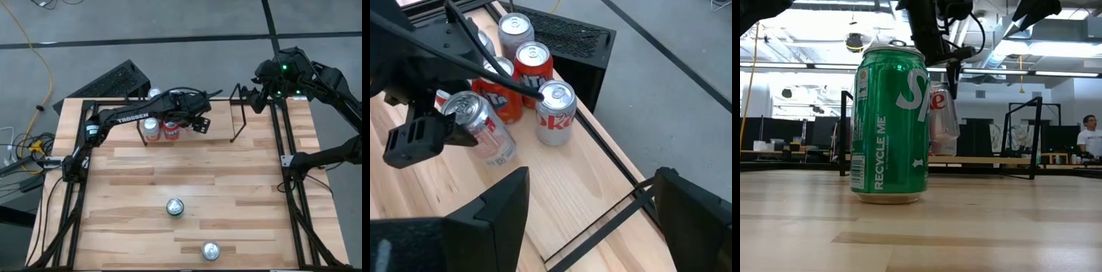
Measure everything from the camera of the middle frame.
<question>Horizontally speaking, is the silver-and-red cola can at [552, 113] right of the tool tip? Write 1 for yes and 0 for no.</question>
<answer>0</answer>
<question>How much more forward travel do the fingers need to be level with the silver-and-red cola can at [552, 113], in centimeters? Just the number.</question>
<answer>26.8</answer>
